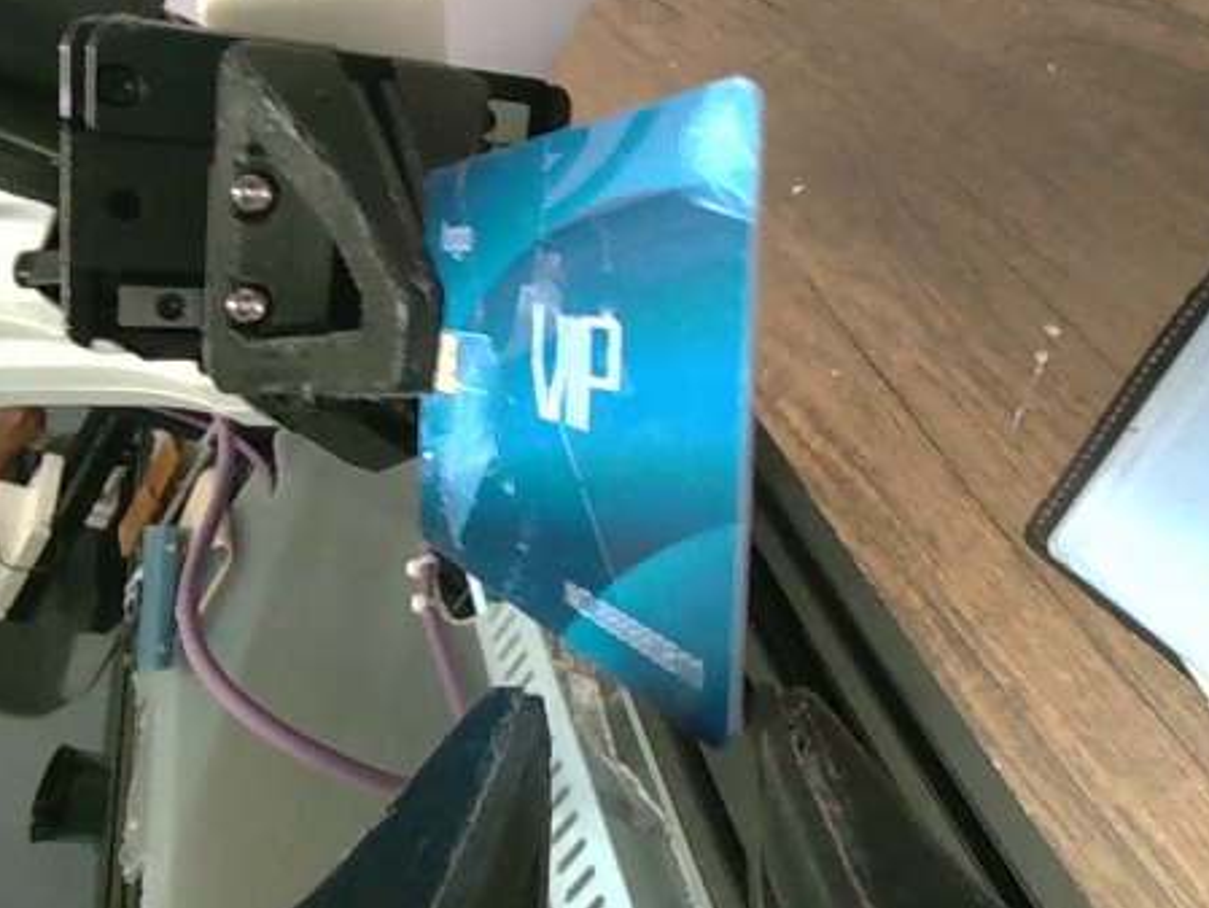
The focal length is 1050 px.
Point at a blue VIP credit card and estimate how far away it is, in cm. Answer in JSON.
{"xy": [588, 421], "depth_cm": 10.6}
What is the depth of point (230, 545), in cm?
77.9
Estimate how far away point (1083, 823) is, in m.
0.246
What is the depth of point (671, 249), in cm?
9.1
